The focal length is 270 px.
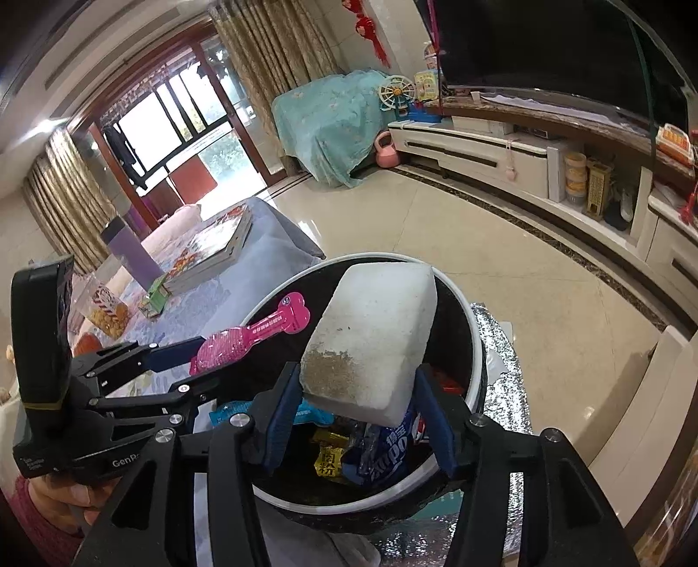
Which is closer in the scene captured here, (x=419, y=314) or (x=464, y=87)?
(x=419, y=314)

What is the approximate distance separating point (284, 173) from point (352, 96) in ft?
3.882

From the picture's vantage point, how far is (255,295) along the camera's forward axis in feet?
0.993

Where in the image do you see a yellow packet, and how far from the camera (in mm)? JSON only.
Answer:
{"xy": [327, 458], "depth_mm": 203}

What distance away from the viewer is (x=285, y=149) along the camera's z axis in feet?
6.982

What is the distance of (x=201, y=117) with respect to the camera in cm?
263.0

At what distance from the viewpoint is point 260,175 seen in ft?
7.960

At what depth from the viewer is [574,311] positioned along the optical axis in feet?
1.939

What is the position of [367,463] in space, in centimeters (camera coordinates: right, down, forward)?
(0.9, 11.4, 16.5)

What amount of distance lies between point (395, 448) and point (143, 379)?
0.346 meters

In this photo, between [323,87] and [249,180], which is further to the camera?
[249,180]

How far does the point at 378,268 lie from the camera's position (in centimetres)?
13.7

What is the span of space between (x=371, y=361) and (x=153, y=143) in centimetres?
427.4

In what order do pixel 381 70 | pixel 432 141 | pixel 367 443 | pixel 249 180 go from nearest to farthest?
pixel 367 443 → pixel 432 141 → pixel 381 70 → pixel 249 180

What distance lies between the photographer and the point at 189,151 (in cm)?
281.3

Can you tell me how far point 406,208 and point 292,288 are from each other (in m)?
1.146

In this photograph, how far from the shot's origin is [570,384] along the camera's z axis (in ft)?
1.559

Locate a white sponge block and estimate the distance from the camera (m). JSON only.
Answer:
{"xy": [371, 332], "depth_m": 0.114}

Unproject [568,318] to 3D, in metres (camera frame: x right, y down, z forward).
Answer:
(0.604, 0.050, 0.586)
